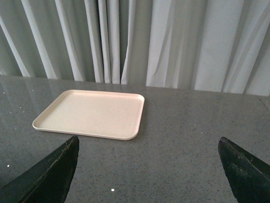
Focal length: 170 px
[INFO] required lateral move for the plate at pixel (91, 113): left
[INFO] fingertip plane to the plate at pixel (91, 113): 14.3in
